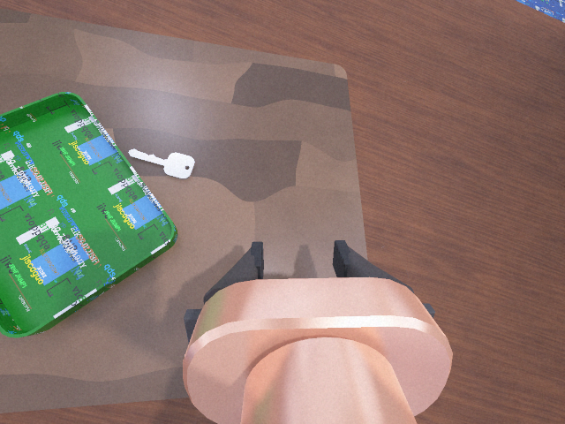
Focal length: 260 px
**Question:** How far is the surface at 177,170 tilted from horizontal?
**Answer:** Approx. 0°.

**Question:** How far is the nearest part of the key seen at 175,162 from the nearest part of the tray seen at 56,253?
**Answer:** Approx. 0.4 cm.

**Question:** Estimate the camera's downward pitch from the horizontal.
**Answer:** Approx. 69°.

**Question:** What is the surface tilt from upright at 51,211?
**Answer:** Approx. 90°.

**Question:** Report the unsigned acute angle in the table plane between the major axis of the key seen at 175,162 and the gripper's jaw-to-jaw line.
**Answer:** Approx. 14°.

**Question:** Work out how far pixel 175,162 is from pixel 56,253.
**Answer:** Approx. 10.8 cm.

